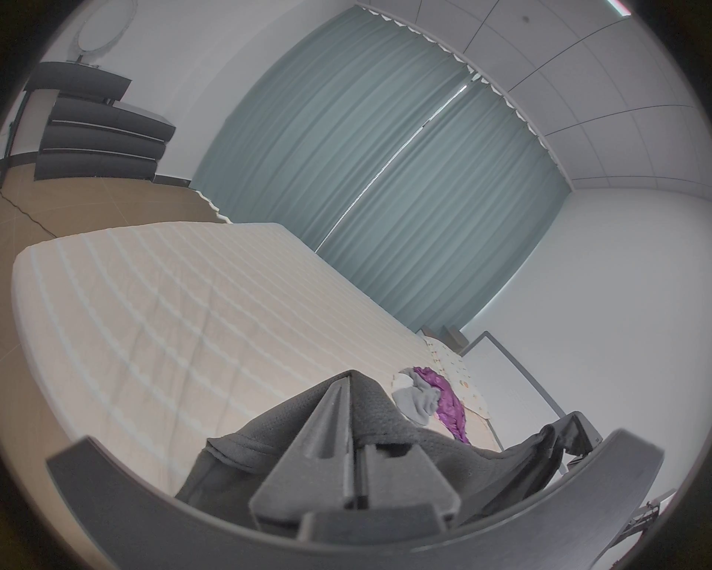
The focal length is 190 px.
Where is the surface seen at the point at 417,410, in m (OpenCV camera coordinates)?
(0.222, 0.449, 0.596)

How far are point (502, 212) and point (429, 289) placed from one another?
106.8 cm

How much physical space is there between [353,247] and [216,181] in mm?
1581

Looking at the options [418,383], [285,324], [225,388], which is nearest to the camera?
[225,388]

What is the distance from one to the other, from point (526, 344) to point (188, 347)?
1.889 metres

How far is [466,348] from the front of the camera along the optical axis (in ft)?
5.327

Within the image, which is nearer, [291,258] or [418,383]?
[418,383]

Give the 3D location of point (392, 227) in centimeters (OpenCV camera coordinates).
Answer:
(32.6, -50.8, 163.3)

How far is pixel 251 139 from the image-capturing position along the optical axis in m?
1.423

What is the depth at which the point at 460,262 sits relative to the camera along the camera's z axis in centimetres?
169.6

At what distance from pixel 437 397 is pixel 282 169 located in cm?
197.5

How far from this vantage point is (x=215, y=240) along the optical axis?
2.025ft

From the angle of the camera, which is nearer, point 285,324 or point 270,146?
point 285,324

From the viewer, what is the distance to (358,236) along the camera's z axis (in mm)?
1671

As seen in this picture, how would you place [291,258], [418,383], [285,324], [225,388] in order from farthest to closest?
[291,258]
[418,383]
[285,324]
[225,388]

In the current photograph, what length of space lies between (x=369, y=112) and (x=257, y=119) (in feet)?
3.522

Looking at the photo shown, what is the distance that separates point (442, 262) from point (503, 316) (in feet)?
2.595

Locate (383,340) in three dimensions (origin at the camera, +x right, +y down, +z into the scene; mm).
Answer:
(155, 298, 1017)

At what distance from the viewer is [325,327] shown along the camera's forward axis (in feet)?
2.364

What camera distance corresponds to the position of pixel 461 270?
171.7cm

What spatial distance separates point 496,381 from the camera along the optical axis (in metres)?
1.152

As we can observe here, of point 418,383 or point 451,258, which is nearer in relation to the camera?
point 418,383

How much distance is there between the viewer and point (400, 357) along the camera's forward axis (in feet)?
3.228
